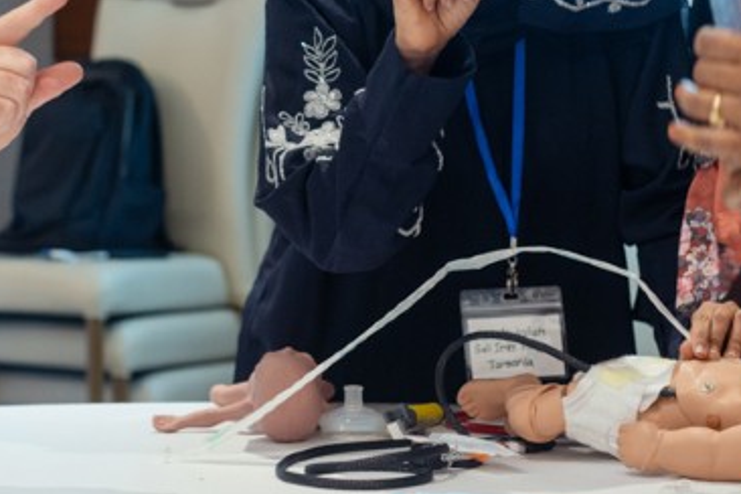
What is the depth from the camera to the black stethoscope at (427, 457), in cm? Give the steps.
Edges: (306, 486), (537, 341)
Real size parallel to the image plane ≈ 23.9 cm
Size in the image = √((537 - 306)² + (486 - 341)²) = 273 px
Focal length ≈ 1850 px
Distance = focal length × real size / size in the image = 1850 × 23.9 / 273 = 162.0 cm
